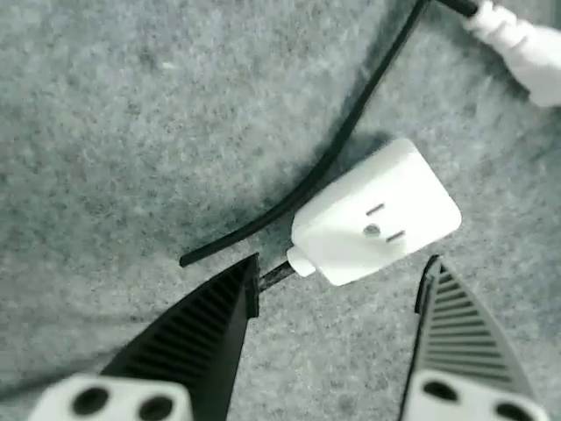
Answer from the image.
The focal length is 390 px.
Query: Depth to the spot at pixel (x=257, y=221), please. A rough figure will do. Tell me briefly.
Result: 146 millimetres, roughly.
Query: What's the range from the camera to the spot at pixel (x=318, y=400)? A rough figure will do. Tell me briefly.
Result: It's roughly 183 millimetres from the lens.
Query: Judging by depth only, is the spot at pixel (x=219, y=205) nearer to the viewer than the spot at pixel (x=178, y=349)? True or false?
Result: false
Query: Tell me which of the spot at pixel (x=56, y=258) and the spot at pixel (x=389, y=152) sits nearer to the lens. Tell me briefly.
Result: The spot at pixel (x=389, y=152) is nearer the lens.
